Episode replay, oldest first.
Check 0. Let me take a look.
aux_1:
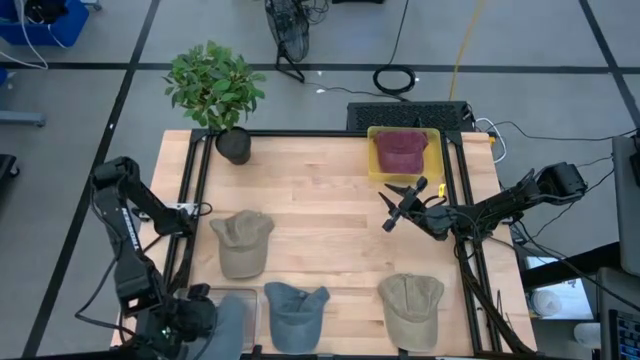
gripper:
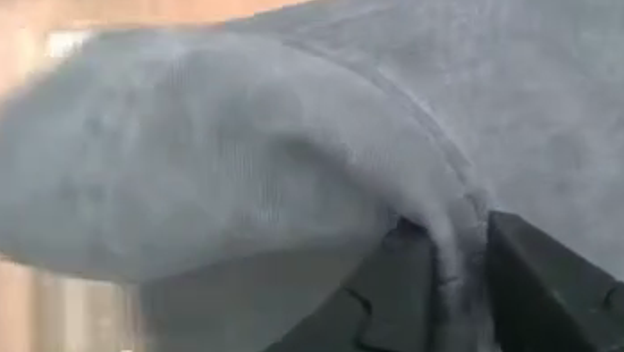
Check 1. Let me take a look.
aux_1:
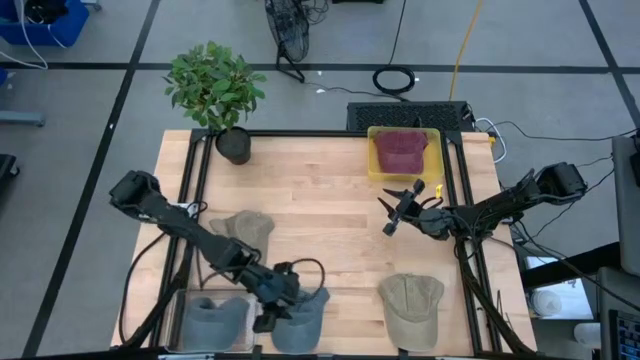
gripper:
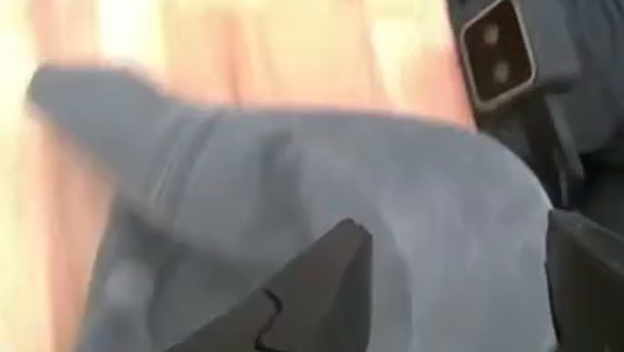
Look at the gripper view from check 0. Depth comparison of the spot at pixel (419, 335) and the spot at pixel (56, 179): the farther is the spot at pixel (56, 179).
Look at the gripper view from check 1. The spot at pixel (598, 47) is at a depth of four hundred ninety-nine millimetres.
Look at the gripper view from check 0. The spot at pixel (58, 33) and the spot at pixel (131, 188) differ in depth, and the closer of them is the spot at pixel (131, 188).
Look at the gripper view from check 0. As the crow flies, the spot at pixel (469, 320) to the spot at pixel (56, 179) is eighty-nine millimetres.
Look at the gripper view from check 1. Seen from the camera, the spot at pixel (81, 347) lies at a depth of two hundred fifteen millimetres.
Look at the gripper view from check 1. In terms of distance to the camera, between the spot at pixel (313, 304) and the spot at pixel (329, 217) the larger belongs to the spot at pixel (329, 217).
